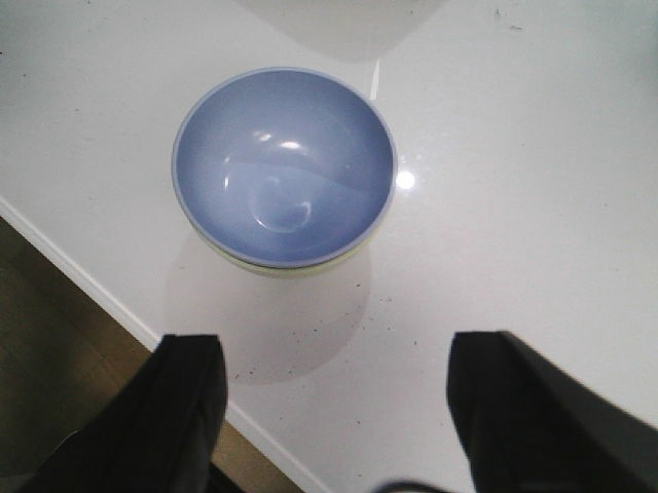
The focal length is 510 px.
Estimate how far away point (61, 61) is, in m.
0.431
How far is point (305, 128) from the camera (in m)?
0.355
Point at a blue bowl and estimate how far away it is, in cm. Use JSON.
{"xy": [284, 158], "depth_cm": 36.3}
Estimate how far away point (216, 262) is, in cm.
35.4
